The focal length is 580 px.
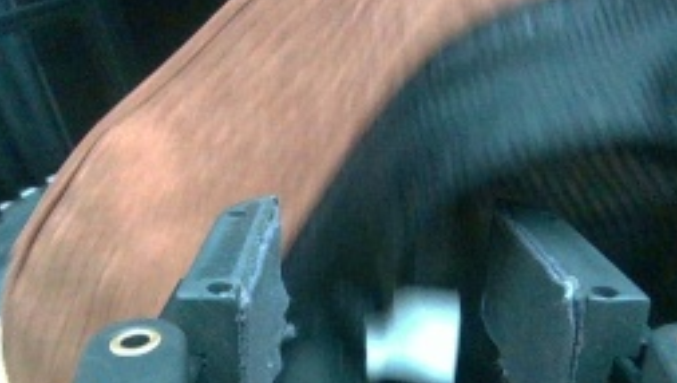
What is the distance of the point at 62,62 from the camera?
144.4cm

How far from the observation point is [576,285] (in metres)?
0.077

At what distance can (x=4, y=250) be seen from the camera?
6.488ft

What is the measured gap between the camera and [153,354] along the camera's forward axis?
0.226 feet

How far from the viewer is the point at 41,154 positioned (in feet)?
7.759

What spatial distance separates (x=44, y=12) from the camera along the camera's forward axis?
53.27 inches

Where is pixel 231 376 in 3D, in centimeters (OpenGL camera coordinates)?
(-1.5, -2.6, -7.9)

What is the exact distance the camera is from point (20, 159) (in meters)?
2.284

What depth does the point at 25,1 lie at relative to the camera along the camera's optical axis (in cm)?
141.3

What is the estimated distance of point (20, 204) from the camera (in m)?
2.284

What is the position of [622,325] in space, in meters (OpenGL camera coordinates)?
(0.037, -0.017, -0.074)

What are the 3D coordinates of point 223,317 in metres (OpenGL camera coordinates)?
(-0.015, -0.017, -0.077)
